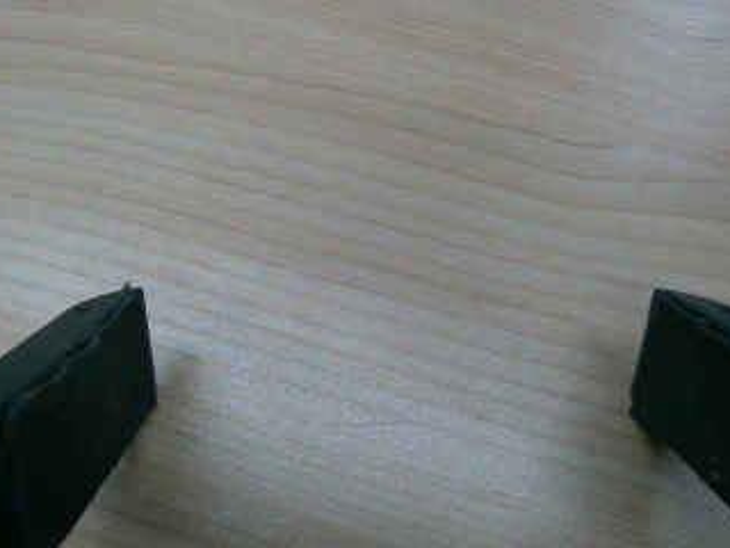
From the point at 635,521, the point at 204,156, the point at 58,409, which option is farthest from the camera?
the point at 204,156

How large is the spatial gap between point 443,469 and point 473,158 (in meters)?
0.073

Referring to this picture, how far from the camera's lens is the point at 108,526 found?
0.092 m

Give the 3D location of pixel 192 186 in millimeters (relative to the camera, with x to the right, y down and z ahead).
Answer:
(-42, -21, 118)

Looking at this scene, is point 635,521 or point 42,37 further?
point 42,37

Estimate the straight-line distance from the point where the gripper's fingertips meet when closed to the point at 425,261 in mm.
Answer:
13

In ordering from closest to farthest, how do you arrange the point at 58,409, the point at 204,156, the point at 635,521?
the point at 58,409, the point at 635,521, the point at 204,156

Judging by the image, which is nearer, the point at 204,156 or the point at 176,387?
the point at 176,387

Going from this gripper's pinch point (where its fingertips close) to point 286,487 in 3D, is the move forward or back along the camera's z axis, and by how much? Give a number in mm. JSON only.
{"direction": "back", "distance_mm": 17}

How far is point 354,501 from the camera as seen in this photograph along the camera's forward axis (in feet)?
0.313

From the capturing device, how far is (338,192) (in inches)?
4.71

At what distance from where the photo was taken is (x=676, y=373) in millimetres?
79

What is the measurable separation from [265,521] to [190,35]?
0.426ft

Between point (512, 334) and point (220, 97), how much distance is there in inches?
3.75

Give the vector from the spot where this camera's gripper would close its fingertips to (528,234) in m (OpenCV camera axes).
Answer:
(0.033, -0.016, 0.005)

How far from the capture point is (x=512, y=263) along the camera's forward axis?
0.114m

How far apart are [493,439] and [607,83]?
0.101 m

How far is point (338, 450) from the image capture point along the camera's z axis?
9.8 cm

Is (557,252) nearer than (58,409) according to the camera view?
No

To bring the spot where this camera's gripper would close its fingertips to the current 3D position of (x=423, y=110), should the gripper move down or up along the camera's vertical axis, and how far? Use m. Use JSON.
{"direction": "up", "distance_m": 0.049}

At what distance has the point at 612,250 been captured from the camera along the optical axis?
0.117 meters

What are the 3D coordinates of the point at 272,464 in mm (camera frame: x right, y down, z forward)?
(-18, 38, 97)

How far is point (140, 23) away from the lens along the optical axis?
5.65 inches

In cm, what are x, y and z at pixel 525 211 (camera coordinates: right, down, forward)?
(3.8, -1.5, 11.9)

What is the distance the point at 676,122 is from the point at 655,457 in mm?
85

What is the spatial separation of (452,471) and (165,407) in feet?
0.194

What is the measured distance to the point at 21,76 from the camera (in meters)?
0.133
